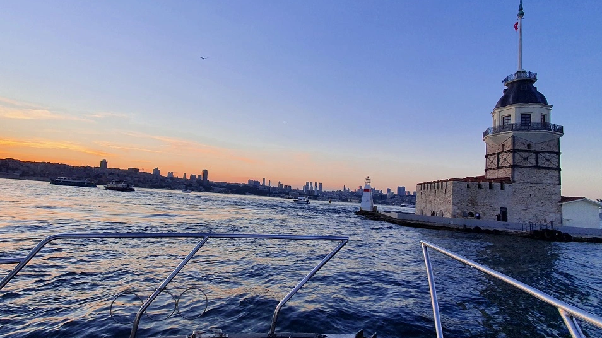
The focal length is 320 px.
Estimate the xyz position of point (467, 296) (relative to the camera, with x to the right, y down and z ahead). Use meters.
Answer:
(4.06, 3.14, 8.26)

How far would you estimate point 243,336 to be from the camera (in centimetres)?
280

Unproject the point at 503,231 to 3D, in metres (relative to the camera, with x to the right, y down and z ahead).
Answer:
(16.70, 5.17, 28.03)

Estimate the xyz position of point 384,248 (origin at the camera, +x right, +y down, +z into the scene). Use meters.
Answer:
(4.21, 4.07, 16.90)

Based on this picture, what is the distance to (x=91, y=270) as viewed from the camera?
8.22 meters

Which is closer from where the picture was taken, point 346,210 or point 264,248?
point 264,248

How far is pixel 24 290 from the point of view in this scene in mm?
6338

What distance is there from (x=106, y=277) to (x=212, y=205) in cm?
4319

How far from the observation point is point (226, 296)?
22.3 feet

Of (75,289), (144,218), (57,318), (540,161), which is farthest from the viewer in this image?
(540,161)

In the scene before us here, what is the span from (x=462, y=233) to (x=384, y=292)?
22934 mm

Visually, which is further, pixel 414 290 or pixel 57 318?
pixel 414 290

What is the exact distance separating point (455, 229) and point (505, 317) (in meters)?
24.2

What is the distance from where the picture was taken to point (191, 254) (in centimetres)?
262

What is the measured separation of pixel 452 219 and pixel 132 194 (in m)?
61.5

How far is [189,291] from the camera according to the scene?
274 inches

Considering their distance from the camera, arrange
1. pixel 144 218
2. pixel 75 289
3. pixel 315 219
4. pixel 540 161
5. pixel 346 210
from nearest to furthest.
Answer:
pixel 75 289 → pixel 144 218 → pixel 540 161 → pixel 315 219 → pixel 346 210

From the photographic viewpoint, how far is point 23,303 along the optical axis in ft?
18.6

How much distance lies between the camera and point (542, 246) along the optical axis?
22240mm

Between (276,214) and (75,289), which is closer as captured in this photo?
(75,289)

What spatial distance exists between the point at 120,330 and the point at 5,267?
680 centimetres

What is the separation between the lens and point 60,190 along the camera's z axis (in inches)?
2343

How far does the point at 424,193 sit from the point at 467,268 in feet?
100
